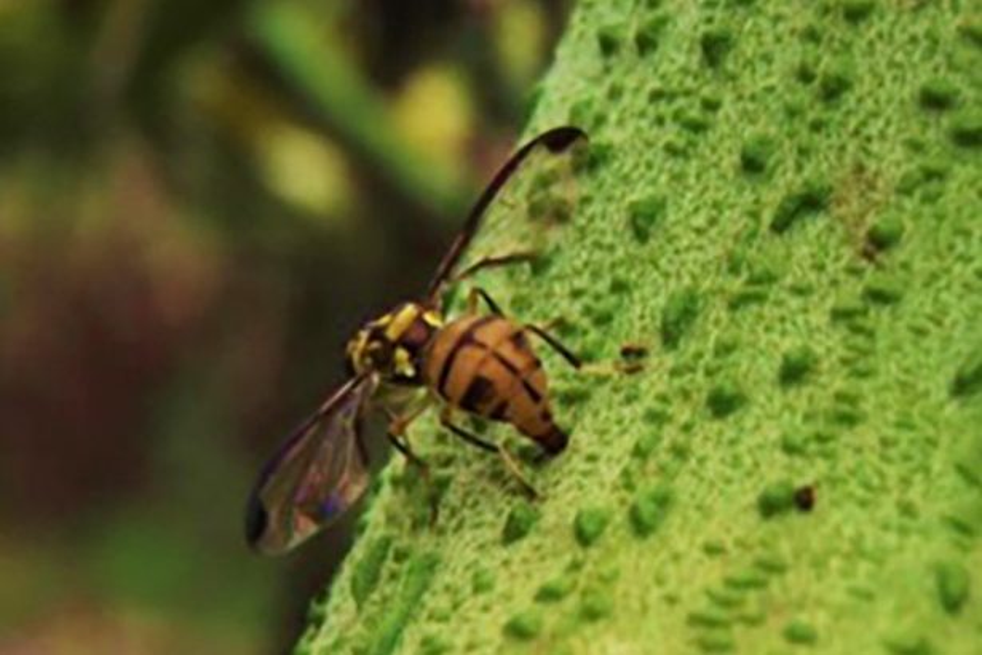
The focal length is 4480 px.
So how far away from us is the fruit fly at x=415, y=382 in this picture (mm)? Around 111 millimetres.
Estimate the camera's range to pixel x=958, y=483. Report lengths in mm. Around 98 millimetres.
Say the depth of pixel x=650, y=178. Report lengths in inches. Around 4.3 inches.
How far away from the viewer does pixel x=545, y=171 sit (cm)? Around 11.1 centimetres.
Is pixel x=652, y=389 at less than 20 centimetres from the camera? Yes.
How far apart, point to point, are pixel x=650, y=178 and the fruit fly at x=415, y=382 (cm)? Around 0.8 centimetres.
